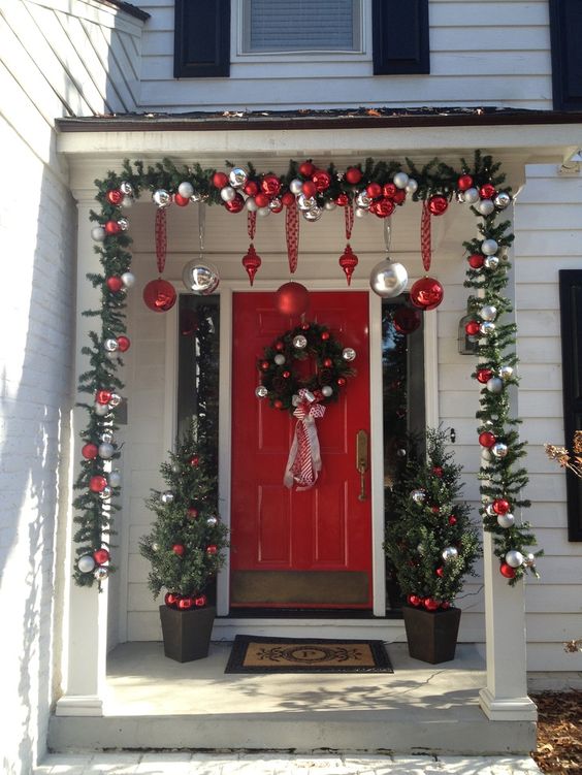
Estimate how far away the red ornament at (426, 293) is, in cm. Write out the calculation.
Endpoints: (426, 276), (426, 311)
Real size ≈ 18.5 cm
Size in the image = 311 − 276 = 35 px
Focal length ≈ 700 px
Depth = focal length × real size / size in the image = 700 × 18.5 / 35 = 370.0 cm
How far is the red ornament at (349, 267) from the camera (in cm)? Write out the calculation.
Endpoints: (348, 243), (349, 286)
Real size ≈ 22.3 cm
Size in the image = √((349 − 348)² + (286 − 243)²) = 43 px
Depth = focal length × real size / size in the image = 700 × 22.3 / 43 = 363.0 cm
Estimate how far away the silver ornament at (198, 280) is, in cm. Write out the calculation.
Endpoints: (182, 277), (219, 277)
Real size ≈ 18.8 cm
Size in the image = 219 − 182 = 37 px
Depth = focal length × real size / size in the image = 700 × 18.8 / 37 = 355.7 cm
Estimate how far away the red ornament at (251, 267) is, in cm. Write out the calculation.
Endpoints: (251, 243), (251, 286)
Real size ≈ 22.7 cm
Size in the image = 286 − 243 = 43 px
Depth = focal length × real size / size in the image = 700 × 22.7 / 43 = 369.5 cm
